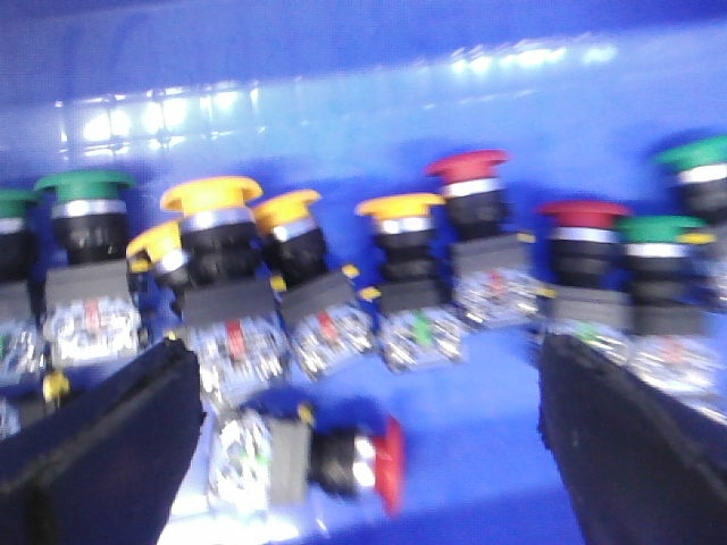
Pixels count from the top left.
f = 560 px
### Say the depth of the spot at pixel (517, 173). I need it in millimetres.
Approximately 275 mm

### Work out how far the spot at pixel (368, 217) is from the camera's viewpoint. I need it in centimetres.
Approximately 27.0 cm

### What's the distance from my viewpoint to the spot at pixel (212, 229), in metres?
Approximately 0.210 m

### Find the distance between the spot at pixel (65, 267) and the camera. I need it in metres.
Approximately 0.231 m

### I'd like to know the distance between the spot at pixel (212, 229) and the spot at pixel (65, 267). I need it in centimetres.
Approximately 7.0 cm

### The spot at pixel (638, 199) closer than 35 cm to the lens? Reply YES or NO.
YES

